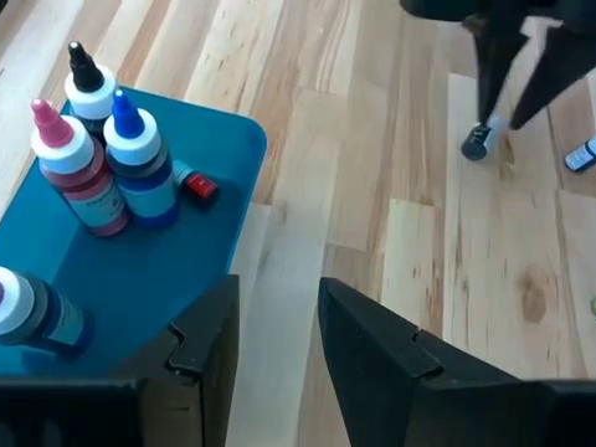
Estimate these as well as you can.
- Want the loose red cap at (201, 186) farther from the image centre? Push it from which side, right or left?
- Right.
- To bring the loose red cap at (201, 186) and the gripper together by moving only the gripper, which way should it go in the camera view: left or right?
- Left.
